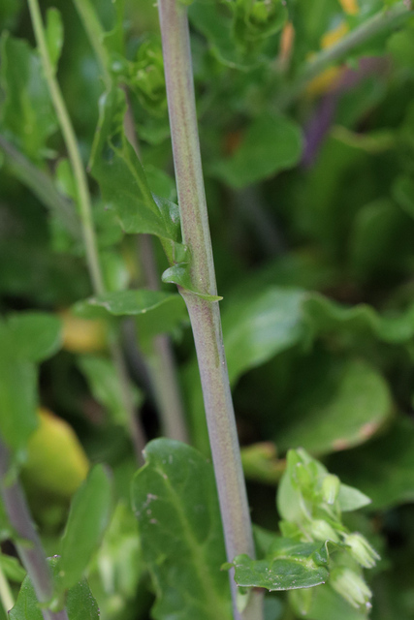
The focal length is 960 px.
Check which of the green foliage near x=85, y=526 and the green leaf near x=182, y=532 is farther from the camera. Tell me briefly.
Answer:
The green leaf, by depth.
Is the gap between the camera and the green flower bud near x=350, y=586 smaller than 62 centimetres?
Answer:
yes
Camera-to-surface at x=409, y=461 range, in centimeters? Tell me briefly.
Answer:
38.2 centimetres, roughly.
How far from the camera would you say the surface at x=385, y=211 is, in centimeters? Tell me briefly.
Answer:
Estimated at 41.7 centimetres.
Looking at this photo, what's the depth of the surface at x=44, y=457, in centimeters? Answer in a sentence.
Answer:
It's roughly 37.7 centimetres from the lens.
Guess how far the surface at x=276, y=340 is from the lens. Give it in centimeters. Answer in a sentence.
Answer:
Its depth is about 36.8 centimetres.
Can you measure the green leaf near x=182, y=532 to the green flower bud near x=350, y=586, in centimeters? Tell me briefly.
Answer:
Around 5.5 centimetres, point to point.
